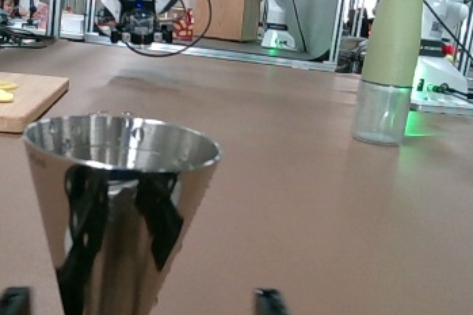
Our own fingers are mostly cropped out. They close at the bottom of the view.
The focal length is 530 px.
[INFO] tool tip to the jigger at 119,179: 7.8 centimetres
